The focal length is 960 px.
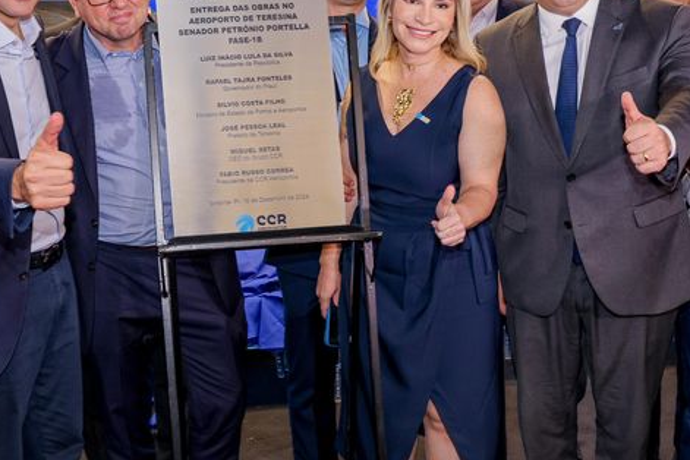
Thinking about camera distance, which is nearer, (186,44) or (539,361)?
(186,44)

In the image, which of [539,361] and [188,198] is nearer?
[188,198]

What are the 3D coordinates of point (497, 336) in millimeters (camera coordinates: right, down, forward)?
(399, 281, 2552)

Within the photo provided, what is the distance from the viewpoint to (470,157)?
2423mm

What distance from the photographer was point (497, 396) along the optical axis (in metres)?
2.57

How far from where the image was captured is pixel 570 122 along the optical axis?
8.31 feet

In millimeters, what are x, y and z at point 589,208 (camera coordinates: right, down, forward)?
(619, -53, 2486)

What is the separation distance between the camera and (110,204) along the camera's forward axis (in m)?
2.60

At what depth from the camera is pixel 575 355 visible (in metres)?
2.66

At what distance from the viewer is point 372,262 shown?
2348mm

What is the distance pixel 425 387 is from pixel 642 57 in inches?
39.8

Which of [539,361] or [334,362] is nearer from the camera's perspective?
[539,361]

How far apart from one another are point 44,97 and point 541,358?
149 centimetres

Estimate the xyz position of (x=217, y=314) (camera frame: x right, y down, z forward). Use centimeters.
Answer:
(-37, 24, 275)

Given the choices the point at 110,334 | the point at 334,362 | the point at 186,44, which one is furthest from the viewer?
the point at 334,362

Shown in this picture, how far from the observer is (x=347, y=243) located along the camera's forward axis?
2.60 meters

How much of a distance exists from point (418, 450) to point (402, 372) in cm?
155

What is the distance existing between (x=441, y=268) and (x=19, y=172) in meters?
1.10

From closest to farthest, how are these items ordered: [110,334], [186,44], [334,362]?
[186,44], [110,334], [334,362]

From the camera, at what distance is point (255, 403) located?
15.0 feet

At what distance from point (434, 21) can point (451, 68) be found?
13 centimetres

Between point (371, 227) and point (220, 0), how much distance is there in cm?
72

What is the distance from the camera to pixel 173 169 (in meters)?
2.20
